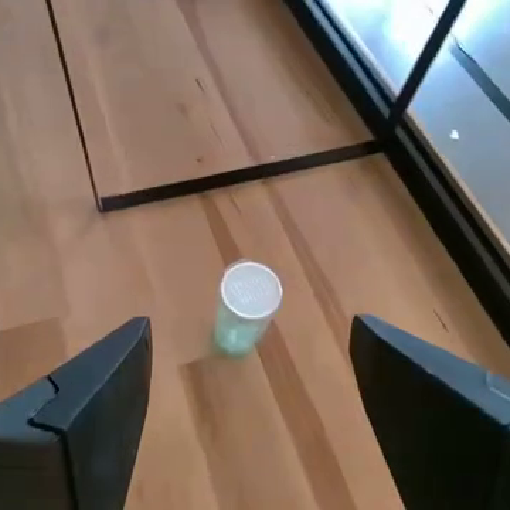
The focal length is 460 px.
* **depth of the green-tinted bottle:** 19 cm
